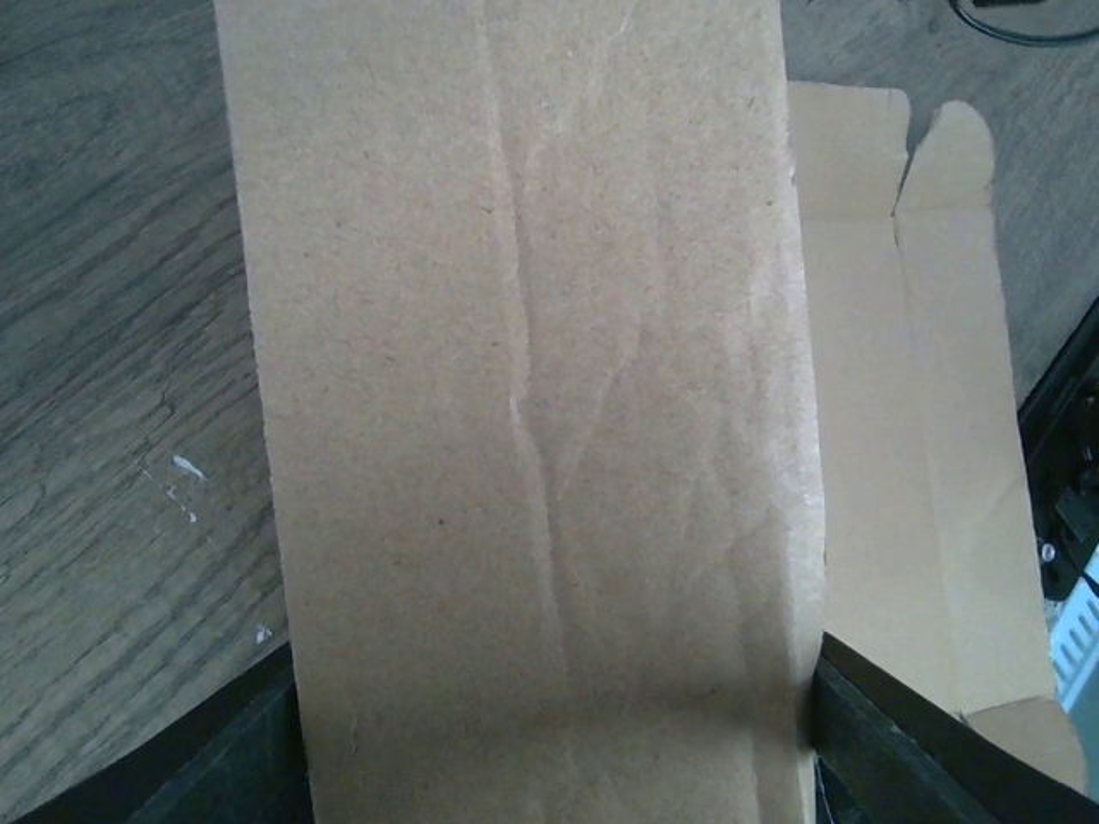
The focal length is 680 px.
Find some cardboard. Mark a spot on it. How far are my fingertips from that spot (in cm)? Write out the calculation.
Where the fingertips would meet: at (560, 663), depth ≈ 9.5 cm
Cardboard: at (521, 210), depth ≈ 7.2 cm
Ahead = object depth - fingertip depth = 7.2 - 9.5 = -2.3 cm
Right of the fingertips ≈ -0.4 cm
Down from the fingertips ≈ -5.7 cm
Straight-line distance = √(ahead² + right² + down²) = √((-2.3)² + (-0.4)² + (-5.7)²) = 6.2 cm
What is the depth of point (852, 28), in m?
0.36
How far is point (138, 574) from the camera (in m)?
0.22
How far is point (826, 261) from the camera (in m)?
0.34
